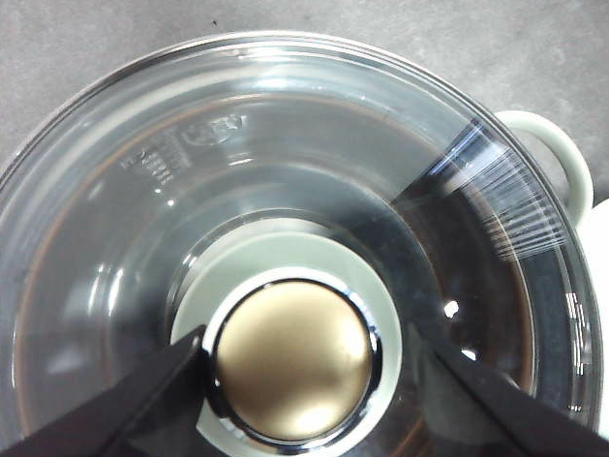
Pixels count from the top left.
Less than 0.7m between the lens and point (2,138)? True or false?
True.

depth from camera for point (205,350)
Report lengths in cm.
11.2cm.

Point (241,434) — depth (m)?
0.107m.

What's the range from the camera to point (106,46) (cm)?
32.0cm.

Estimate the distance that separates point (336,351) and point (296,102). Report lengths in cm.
12.1cm.

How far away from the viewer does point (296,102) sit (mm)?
194mm.

